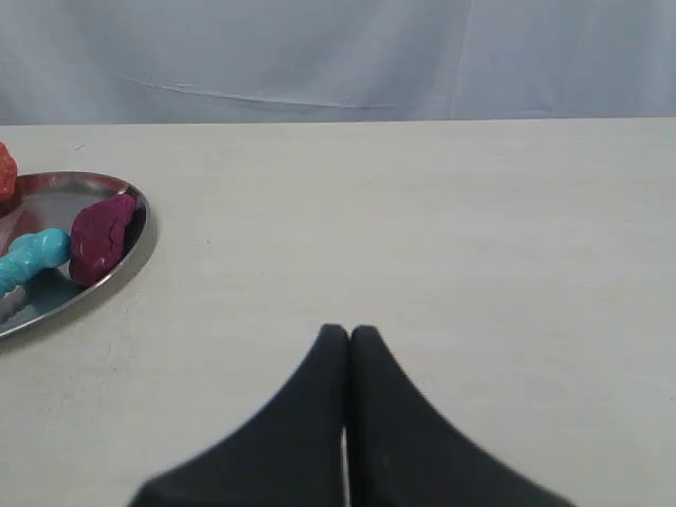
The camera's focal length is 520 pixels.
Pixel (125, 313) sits 0.40 m from the camera.
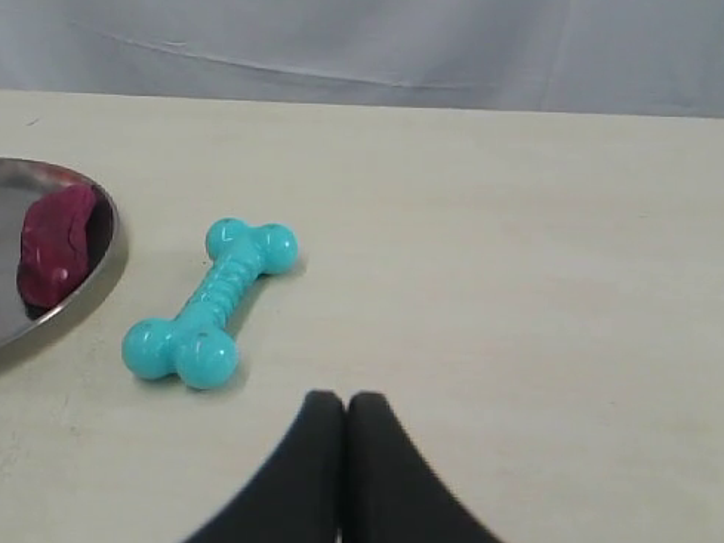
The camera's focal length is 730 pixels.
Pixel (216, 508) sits 0.32 m from the camera.
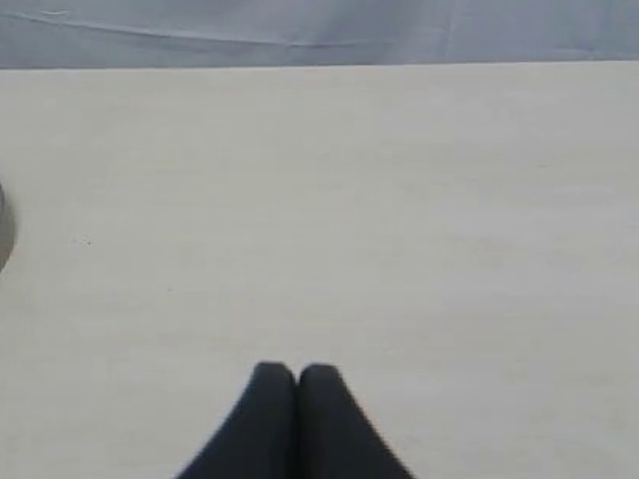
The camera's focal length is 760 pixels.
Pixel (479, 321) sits 0.41 m from the camera.
